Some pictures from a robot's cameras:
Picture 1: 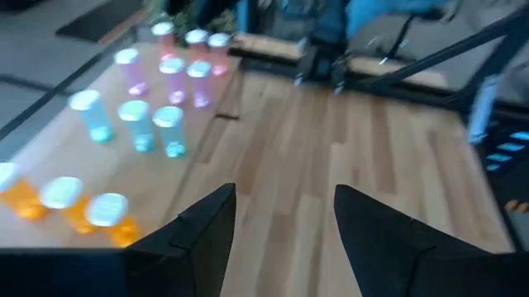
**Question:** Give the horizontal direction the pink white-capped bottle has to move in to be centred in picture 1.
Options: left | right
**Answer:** right

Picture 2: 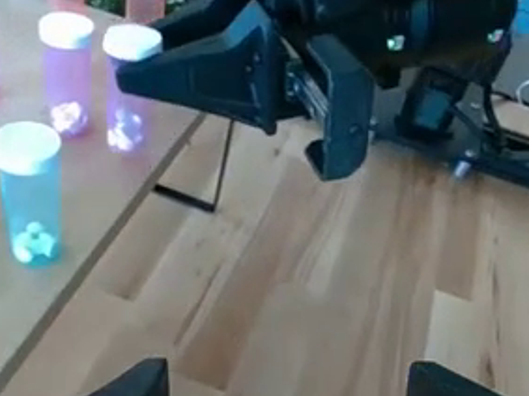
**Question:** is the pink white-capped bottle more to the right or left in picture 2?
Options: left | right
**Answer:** left

